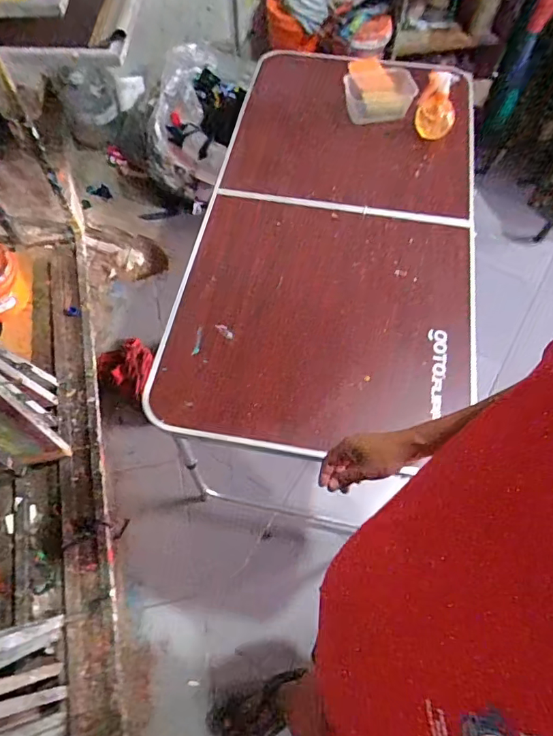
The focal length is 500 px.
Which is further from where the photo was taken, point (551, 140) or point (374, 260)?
point (551, 140)

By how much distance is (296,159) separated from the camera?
1.313m

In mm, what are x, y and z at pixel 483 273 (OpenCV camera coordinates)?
(816, -375, 1958)

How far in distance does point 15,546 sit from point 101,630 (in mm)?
347

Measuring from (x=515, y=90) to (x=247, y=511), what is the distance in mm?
1621

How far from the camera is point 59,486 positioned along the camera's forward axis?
1.356m

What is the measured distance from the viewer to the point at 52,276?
5.727ft

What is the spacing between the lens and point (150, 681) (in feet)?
4.037

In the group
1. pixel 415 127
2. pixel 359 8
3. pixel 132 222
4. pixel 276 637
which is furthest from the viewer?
pixel 132 222

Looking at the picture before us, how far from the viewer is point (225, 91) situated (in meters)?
1.937

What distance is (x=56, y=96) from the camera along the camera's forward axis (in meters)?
2.042

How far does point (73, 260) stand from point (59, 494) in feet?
2.756

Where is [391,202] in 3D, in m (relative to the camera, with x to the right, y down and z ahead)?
(0.319, -0.460, 1.377)

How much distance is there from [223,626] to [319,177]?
123.7cm

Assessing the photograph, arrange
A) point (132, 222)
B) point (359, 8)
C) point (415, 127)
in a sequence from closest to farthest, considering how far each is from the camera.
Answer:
1. point (415, 127)
2. point (359, 8)
3. point (132, 222)

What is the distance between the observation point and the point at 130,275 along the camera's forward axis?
190.5cm

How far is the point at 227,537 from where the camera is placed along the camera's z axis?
55.88 inches

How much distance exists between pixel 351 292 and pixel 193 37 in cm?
164.9

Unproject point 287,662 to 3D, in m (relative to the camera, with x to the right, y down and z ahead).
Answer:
(0.028, 0.774, 1.299)

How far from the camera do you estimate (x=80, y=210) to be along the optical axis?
6.706ft

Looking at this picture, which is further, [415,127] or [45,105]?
[45,105]

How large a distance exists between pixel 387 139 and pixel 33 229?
1.305 m
